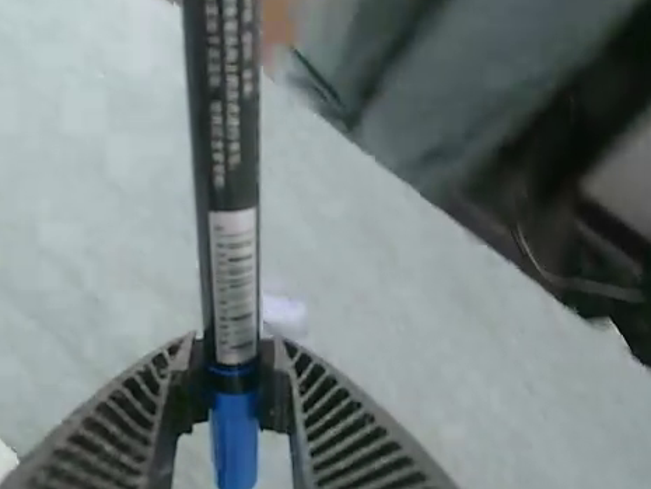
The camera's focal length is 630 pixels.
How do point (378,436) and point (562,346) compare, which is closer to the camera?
Point (378,436)
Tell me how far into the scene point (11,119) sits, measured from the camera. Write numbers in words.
Four hundred thirty-four millimetres
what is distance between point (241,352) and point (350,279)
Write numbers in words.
Three hundred nineteen millimetres
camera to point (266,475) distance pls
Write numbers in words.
Three hundred forty-seven millimetres
